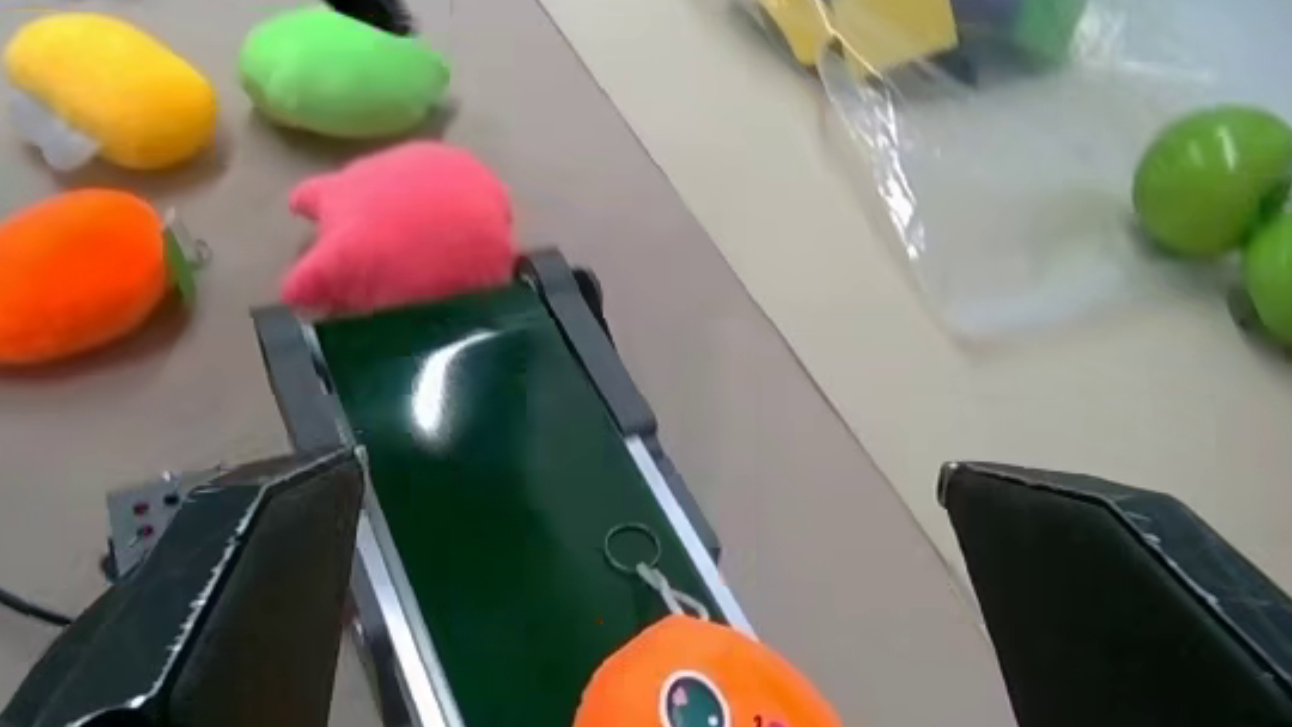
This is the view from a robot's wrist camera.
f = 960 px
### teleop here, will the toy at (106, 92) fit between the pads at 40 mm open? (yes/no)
No.

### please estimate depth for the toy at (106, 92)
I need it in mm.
~420 mm.

